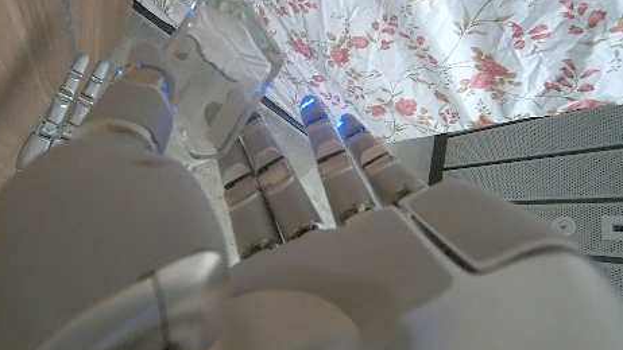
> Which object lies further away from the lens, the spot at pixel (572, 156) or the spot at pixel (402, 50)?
spot at pixel (572, 156)
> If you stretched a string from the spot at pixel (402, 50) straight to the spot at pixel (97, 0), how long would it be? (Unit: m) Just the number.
0.598
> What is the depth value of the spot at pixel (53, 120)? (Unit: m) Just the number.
0.377
